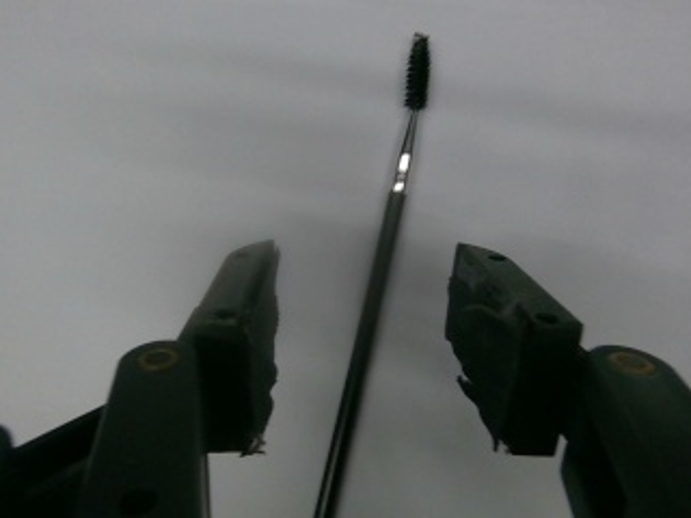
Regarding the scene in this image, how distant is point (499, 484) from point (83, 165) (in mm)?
176

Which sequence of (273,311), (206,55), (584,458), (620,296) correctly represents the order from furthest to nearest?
(206,55)
(620,296)
(273,311)
(584,458)

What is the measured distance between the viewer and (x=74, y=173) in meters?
0.165

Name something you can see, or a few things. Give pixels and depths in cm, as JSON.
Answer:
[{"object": "thin brush", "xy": [387, 251], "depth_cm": 15.4}]

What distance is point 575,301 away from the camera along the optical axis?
148mm

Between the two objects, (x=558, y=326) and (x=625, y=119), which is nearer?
(x=558, y=326)

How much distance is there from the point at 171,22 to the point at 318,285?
11.5cm

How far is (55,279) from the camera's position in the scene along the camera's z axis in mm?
160

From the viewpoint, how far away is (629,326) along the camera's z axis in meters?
0.146

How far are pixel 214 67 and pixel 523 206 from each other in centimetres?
11.8

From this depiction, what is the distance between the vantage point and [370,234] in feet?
0.510

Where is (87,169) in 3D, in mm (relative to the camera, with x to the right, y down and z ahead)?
(-94, -33, 165)

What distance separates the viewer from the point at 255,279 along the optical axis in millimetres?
90

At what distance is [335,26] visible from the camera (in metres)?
0.168

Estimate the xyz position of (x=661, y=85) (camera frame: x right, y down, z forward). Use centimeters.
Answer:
(10.2, -5.6, 15.7)

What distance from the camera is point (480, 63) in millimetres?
162

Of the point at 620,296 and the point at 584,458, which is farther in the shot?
the point at 620,296

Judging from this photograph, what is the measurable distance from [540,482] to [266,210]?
11.9 cm
